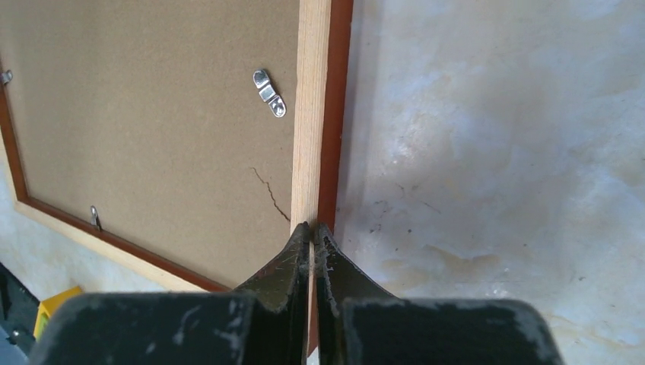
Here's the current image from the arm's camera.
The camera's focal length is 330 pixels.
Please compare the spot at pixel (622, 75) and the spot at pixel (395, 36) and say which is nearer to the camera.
The spot at pixel (622, 75).
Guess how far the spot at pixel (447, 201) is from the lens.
Around 14 centimetres.
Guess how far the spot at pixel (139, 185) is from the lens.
Around 23 centimetres.
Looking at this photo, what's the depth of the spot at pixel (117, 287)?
Around 29 centimetres.
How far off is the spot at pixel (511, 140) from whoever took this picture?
Around 12 centimetres.
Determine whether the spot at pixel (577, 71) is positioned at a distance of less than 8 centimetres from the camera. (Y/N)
N.
